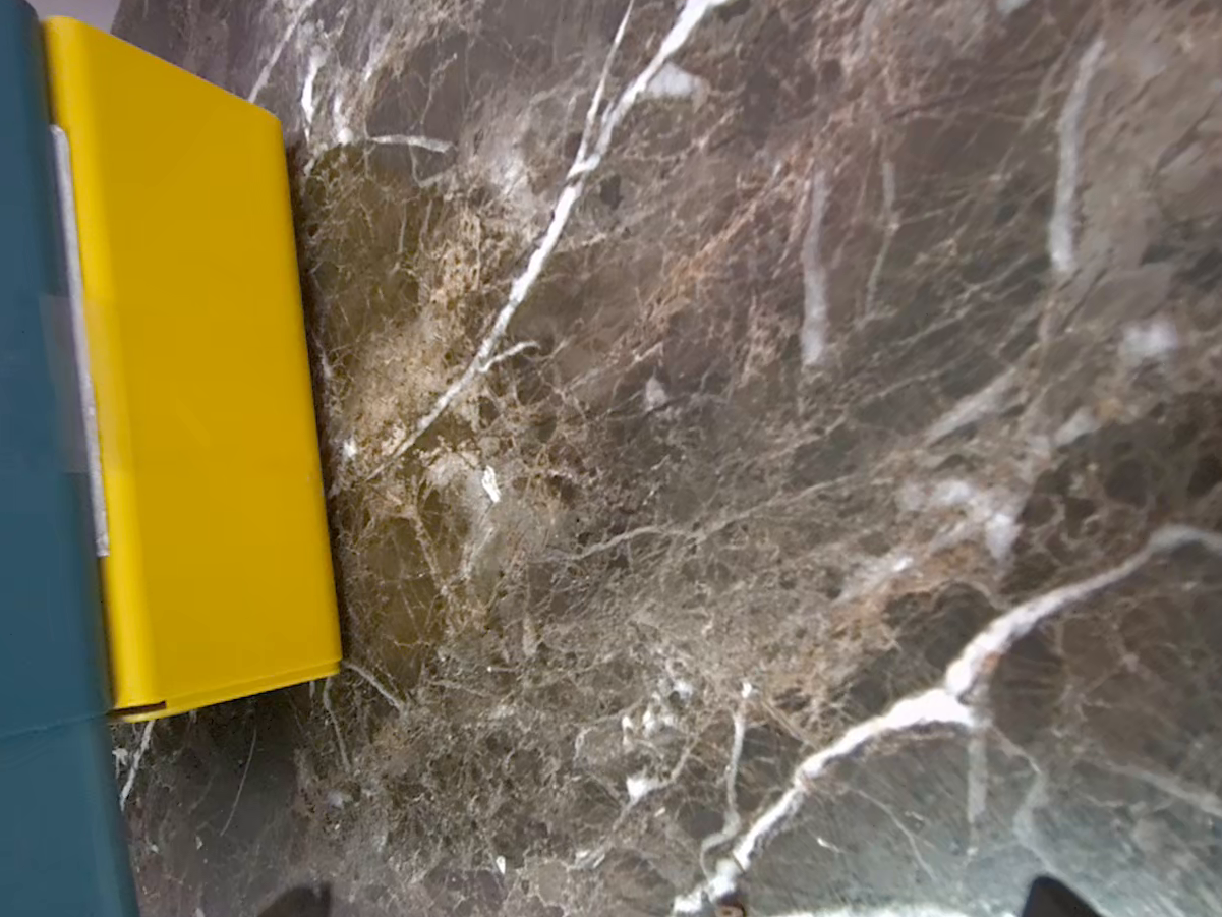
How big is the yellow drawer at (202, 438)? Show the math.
Physical size ≈ 20.6 cm
Edge pixels: (163, 60), (230, 699)
Size in the image = √((230 − 163)² + (699 − 60)²) = 643 px
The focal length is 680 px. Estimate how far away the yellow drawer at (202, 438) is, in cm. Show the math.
Depth = focal length × physical size ÷ size in the image = 680 × 20.6 ÷ 643 = 21.8 cm
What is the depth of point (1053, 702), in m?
0.143
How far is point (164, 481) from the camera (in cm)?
21.4
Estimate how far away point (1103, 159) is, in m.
0.134
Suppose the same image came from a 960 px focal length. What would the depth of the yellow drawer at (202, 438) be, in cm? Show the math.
Depth = focal length × physical size ÷ size in the image = 960 × 20.6 ÷ 643 = 30.8 cm
